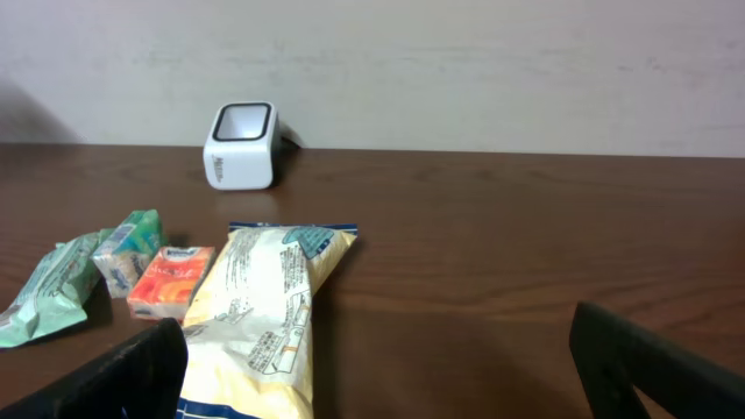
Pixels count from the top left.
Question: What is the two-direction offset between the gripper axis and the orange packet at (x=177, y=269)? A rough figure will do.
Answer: 7 inches to the left, 5 inches down

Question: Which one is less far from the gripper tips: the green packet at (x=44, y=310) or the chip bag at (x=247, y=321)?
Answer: the chip bag

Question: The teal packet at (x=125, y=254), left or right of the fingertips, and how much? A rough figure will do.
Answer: 8 inches to the left

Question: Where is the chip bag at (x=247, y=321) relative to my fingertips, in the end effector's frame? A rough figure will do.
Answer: 3 inches to the left, 4 inches down, 5 inches forward

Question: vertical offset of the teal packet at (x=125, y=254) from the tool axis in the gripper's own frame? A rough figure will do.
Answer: 4 inches down

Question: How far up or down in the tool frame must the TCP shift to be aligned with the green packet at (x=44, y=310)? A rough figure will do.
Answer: 5 inches down

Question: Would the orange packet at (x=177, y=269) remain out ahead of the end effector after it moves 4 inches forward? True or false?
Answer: true

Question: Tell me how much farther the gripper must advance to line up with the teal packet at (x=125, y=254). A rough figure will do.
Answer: about 8 inches

